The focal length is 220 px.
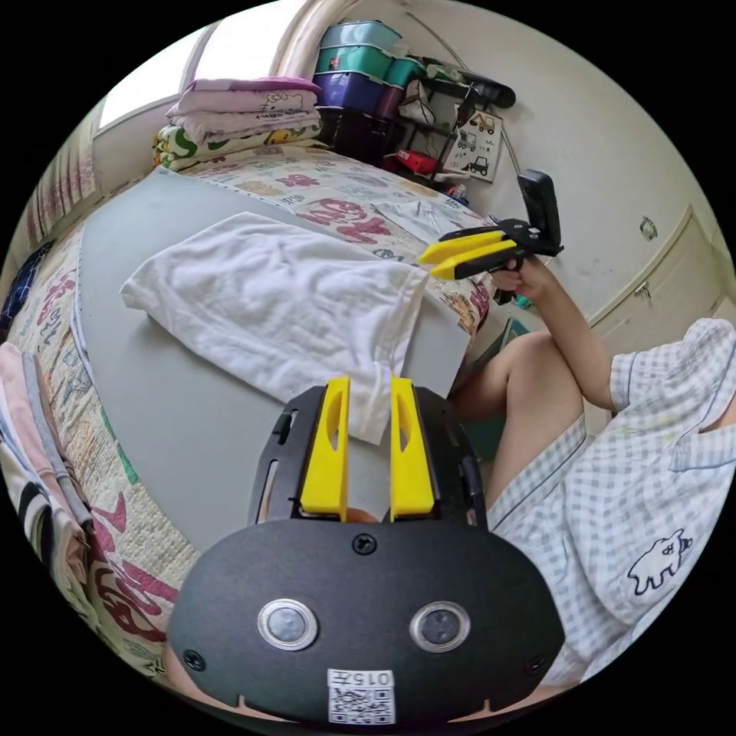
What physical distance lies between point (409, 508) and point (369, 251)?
487 mm

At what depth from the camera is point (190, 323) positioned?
0.651ft

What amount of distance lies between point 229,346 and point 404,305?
23.9 centimetres

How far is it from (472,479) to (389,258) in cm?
46.7

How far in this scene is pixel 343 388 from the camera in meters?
0.11

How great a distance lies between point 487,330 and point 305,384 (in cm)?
140.7

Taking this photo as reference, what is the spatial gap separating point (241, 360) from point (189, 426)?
0.09 meters

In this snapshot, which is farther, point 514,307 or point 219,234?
point 514,307

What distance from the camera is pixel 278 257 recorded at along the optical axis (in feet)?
0.91

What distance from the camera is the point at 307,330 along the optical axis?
0.24m

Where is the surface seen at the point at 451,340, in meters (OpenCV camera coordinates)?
(0.133, -0.057, 0.334)

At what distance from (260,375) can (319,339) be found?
0.08 m

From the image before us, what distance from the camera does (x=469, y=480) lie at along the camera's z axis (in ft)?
0.22

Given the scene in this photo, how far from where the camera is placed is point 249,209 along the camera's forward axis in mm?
376

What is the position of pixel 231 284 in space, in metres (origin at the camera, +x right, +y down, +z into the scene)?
(-0.181, -0.117, 0.232)

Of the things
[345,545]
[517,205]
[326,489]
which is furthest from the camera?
[517,205]

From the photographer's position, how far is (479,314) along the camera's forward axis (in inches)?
19.00

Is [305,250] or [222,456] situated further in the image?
[305,250]

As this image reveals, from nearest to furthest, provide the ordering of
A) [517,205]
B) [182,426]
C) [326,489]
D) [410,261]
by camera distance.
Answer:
[326,489] < [182,426] < [410,261] < [517,205]

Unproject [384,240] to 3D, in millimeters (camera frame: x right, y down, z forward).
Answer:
(37, -333, 473)

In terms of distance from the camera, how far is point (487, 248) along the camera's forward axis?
19.1 centimetres

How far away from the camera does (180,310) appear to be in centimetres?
19.6

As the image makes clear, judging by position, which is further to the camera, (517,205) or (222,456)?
(517,205)
